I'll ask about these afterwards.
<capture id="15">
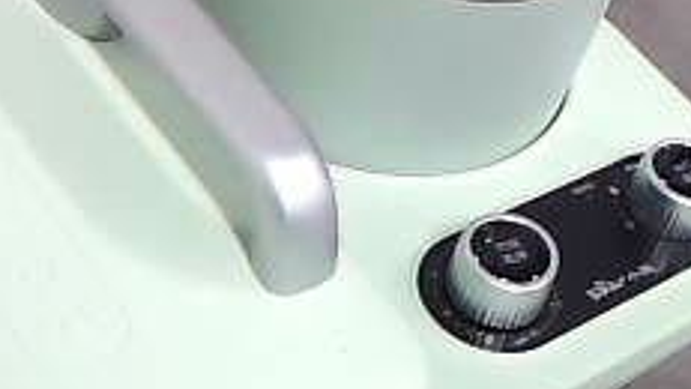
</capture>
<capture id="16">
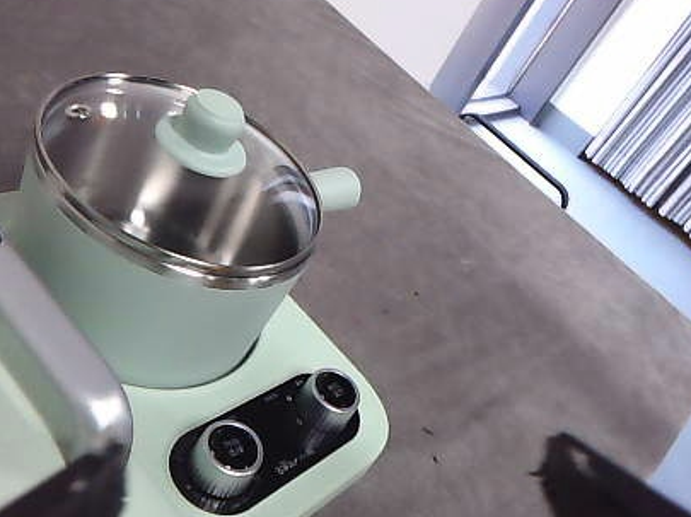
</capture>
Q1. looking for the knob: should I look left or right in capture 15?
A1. Right

